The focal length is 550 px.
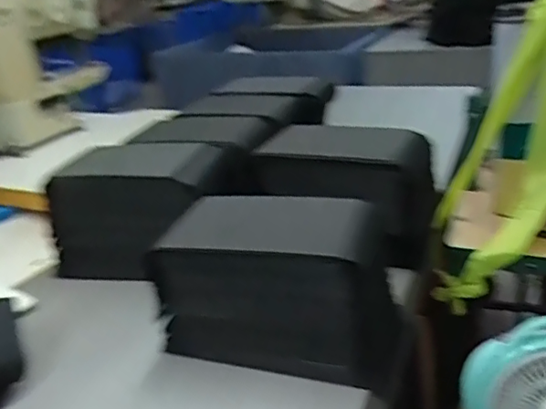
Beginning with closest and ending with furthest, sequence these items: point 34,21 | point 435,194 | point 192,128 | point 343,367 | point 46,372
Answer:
point 343,367
point 46,372
point 435,194
point 192,128
point 34,21

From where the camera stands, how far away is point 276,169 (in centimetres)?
85.5

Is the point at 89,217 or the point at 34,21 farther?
the point at 34,21

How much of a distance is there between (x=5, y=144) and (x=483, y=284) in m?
1.106

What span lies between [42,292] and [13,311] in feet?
0.552

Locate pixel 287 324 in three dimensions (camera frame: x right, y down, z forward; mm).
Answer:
(16, 139, 639)

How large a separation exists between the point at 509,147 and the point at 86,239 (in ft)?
2.278

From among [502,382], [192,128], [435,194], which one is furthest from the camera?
[192,128]

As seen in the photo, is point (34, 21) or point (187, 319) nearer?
point (187, 319)

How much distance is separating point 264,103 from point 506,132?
1.697ft

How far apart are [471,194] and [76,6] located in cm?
120.2

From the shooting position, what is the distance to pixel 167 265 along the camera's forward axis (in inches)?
25.85

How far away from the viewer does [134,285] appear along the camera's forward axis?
31.87 inches

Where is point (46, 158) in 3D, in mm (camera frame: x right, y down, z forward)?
(-548, -111, 1339)

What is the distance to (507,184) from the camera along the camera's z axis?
96.7 centimetres

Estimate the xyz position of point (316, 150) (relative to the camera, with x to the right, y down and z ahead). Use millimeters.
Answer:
(77, -96, 978)

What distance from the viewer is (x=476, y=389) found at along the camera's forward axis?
809 mm

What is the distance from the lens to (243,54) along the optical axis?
2721 millimetres

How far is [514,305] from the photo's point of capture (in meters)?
1.715

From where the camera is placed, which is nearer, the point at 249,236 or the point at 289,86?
the point at 249,236

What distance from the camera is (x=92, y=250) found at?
2.883 ft

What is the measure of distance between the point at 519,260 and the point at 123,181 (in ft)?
1.951

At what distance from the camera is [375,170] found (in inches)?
31.40
